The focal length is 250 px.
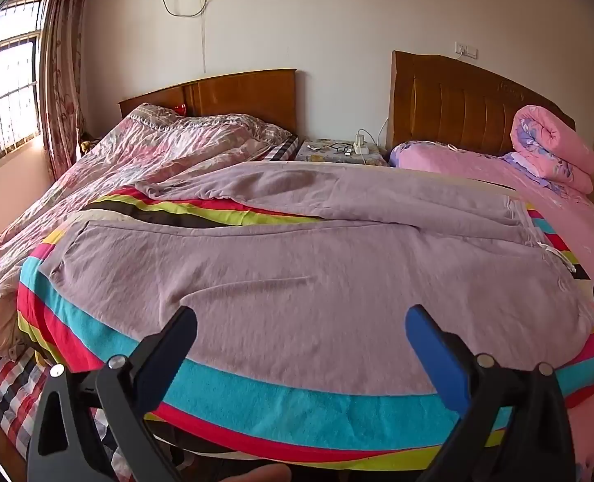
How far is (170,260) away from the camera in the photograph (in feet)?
1.124

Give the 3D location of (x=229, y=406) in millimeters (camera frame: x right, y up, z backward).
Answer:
(-63, -152, -189)

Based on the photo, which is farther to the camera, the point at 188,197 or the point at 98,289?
the point at 188,197

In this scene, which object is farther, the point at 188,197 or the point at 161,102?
the point at 161,102

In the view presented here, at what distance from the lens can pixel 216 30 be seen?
125.9 cm

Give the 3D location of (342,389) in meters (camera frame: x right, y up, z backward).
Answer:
(0.040, -0.134, -0.198)

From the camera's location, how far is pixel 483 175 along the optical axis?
95.8 centimetres

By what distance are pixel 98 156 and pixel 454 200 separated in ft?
6.319

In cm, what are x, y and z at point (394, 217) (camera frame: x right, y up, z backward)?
(15.7, 3.7, -38.5)

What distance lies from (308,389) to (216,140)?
132.1 cm

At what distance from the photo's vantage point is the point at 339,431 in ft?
0.548

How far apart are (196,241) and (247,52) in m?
1.640

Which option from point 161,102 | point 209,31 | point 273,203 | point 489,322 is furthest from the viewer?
point 161,102

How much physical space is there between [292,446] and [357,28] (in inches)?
74.22

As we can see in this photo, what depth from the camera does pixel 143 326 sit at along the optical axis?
0.248 meters

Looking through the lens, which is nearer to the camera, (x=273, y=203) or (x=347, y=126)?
(x=273, y=203)

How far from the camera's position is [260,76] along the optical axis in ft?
4.655

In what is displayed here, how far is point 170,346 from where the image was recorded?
0.271ft

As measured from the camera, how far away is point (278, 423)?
0.177 metres

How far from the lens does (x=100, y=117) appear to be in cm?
167.6

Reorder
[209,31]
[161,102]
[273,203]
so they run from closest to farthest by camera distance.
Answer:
[273,203]
[209,31]
[161,102]

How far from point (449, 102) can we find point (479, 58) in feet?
1.792

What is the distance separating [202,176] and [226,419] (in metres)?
0.564
